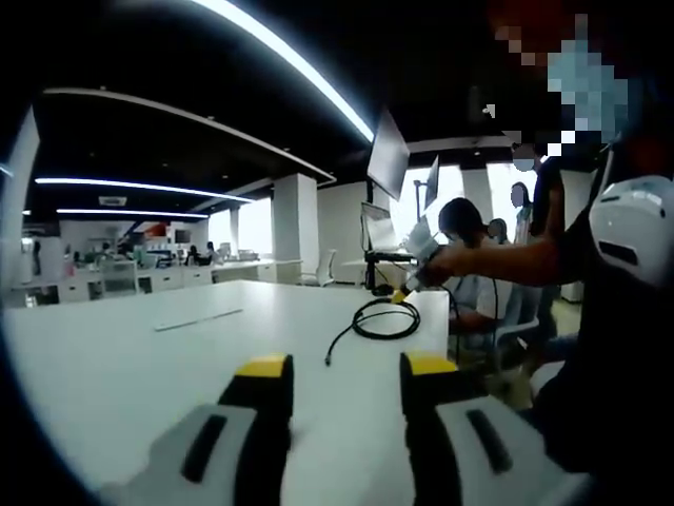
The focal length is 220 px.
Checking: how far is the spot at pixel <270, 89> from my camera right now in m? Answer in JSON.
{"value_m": 2.04}
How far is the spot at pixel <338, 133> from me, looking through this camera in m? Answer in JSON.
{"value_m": 3.36}
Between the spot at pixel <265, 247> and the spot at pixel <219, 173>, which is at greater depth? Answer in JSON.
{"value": "spot at pixel <265, 247>"}
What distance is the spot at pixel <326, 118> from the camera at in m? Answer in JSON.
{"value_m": 2.91}
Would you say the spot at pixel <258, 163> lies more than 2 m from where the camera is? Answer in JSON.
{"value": true}
